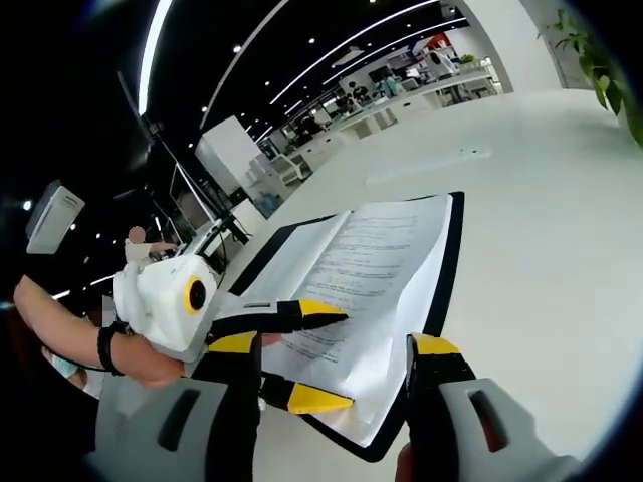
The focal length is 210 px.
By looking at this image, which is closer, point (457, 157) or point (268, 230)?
point (457, 157)

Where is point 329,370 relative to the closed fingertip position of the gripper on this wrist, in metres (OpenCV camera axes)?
(-0.005, 0.046, 0.037)

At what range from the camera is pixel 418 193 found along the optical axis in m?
0.314

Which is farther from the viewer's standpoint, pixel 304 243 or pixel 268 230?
pixel 268 230

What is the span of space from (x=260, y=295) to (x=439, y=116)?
2.630ft

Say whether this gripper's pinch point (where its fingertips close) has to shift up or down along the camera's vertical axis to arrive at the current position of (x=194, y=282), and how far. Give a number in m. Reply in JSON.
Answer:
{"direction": "up", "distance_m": 0.036}

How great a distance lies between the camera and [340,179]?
2.052 ft

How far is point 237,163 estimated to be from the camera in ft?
13.335

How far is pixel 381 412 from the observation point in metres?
0.114

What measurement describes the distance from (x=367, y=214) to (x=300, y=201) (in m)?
0.409

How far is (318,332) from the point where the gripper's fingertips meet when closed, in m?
0.088

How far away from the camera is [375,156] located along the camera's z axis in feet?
1.997

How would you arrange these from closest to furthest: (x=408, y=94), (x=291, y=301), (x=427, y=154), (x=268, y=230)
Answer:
(x=291, y=301) < (x=427, y=154) < (x=268, y=230) < (x=408, y=94)

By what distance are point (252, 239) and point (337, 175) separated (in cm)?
36.4

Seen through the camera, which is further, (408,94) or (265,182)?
(265,182)

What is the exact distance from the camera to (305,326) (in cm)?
19.6

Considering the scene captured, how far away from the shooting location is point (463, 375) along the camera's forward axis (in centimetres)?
6.2

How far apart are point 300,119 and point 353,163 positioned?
16.561ft

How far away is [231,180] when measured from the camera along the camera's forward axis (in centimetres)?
412.5

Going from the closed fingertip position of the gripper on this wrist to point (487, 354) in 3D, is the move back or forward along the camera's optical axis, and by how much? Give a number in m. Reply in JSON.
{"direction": "back", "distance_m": 0.021}

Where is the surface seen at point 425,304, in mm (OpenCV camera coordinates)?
(82, 51, 164)

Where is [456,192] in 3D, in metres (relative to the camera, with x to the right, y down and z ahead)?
(0.179, -0.076, 0.255)

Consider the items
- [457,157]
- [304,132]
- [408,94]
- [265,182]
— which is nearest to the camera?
[457,157]

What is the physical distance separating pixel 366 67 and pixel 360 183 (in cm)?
598.7

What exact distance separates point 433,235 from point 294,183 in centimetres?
345.5

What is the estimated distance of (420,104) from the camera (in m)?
1.674

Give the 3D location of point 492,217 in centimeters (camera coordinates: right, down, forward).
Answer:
(18.4, -3.2, 18.6)
